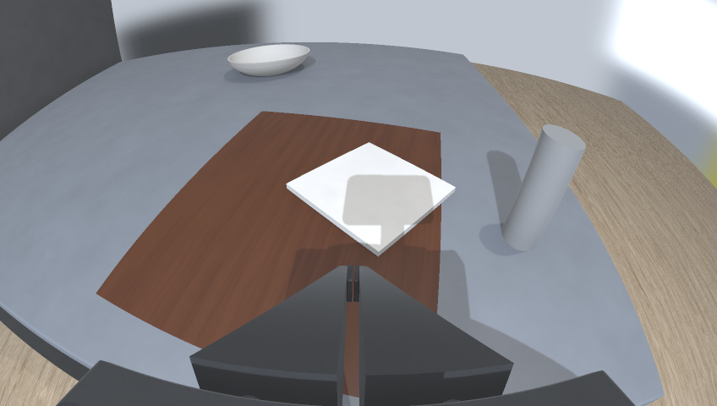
Is the gripper pointing at the tile tightly enough, meaning within 0.9 centimeters? (Y/N) N
For a straight-on approach to the cylinder, what lateral and vertical repositioning does the gripper need first in centimetres? Roughly 12.1 centimeters to the right and 3.2 centimeters up.
Estimate the distance from the camera to the cylinder. Answer in centimetres. Its depth is about 17.5 centimeters.
To grab the spot at pixel (x=259, y=229), do I steer left or right? Left, that's it.
The spot at pixel (x=55, y=215), left of the hand or right of it? Confirmed: left.
